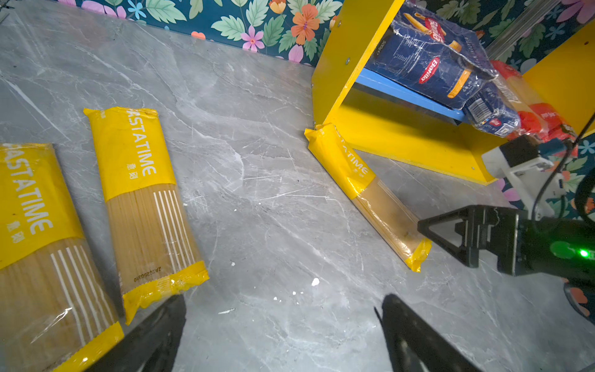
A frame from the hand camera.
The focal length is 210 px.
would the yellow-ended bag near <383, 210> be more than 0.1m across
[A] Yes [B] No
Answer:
B
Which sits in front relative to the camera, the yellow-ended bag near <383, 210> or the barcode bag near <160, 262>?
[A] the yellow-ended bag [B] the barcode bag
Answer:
B
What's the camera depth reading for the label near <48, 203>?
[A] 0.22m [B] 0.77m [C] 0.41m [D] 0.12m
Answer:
A
